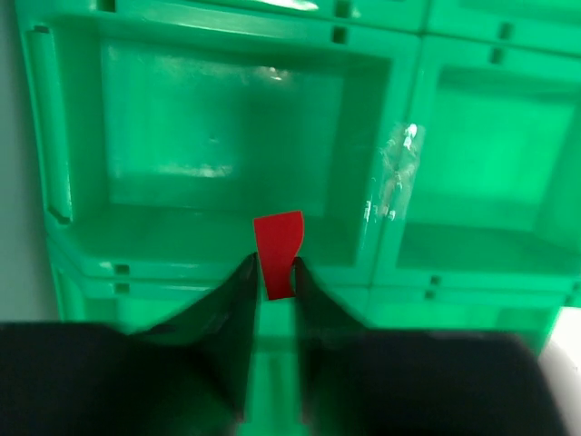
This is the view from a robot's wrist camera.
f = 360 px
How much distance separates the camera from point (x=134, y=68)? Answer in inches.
Approximately 8.1 in.
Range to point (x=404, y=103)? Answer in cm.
Approximately 15.5 cm.
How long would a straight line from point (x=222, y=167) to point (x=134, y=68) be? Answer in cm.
Approximately 7.6 cm.
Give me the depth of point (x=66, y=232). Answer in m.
Approximately 0.184 m.
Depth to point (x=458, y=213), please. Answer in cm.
Approximately 26.3 cm.
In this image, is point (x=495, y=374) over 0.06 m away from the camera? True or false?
False.
